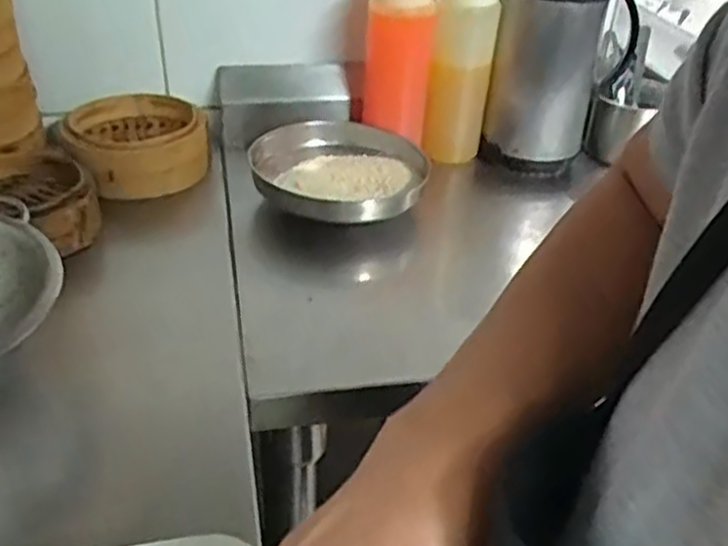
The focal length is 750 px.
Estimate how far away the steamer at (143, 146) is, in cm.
87.4
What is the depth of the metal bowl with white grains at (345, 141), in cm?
88.0
